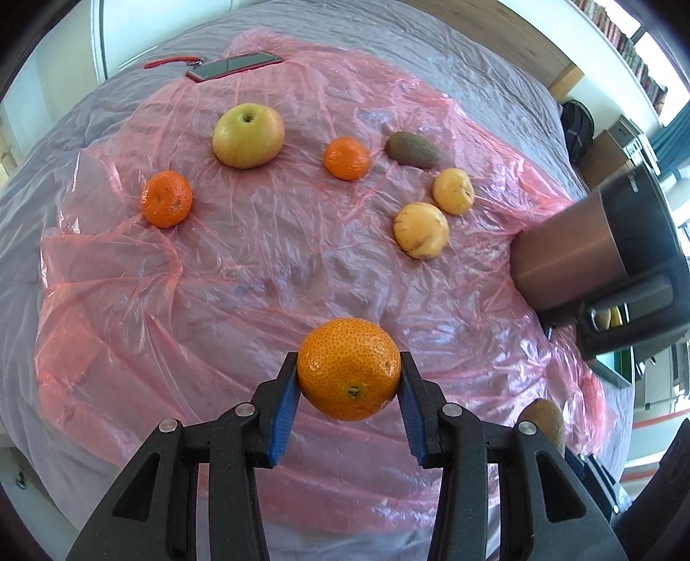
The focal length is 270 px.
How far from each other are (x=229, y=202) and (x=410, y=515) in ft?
0.950

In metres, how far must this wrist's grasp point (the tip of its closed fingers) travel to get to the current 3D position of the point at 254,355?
0.064

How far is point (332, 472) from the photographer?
14.2 centimetres

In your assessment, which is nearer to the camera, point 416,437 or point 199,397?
point 416,437

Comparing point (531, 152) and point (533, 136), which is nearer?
point (531, 152)

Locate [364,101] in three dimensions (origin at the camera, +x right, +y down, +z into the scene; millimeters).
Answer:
(23, -246, 280)

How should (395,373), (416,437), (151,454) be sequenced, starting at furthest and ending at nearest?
(395,373) → (416,437) → (151,454)

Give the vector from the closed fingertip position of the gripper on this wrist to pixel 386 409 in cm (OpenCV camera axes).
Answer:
(2.9, 4.9, 4.3)

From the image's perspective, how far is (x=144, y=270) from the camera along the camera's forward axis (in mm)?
155

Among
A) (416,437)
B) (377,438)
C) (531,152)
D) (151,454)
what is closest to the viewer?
(151,454)

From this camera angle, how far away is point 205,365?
0.468ft

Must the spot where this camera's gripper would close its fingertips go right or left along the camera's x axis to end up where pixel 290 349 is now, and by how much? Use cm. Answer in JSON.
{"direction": "left", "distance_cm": 3.7}

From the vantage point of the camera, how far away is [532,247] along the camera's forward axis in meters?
0.273

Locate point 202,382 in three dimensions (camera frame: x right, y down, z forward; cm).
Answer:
(-8.8, 5.6, 13.8)

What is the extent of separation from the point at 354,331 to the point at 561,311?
29.7 cm

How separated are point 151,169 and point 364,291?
0.231m

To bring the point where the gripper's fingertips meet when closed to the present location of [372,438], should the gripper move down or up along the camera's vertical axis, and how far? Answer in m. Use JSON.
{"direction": "down", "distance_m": 0.065}

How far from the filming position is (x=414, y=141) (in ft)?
0.880

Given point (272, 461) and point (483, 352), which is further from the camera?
point (483, 352)

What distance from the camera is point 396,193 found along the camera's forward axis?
0.253 m

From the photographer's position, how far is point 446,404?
7.9cm

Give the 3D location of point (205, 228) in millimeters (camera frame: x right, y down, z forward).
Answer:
(-111, -50, 185)

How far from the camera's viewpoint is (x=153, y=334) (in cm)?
13.7

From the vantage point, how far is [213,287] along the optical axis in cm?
16.7

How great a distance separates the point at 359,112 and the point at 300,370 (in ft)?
0.993

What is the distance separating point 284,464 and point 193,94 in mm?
393

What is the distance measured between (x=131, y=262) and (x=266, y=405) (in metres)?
0.167
